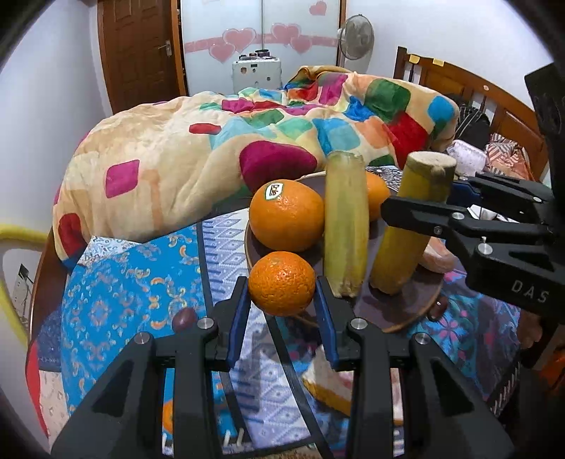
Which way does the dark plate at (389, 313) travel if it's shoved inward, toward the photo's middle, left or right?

left

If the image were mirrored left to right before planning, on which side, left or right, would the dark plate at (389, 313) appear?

left

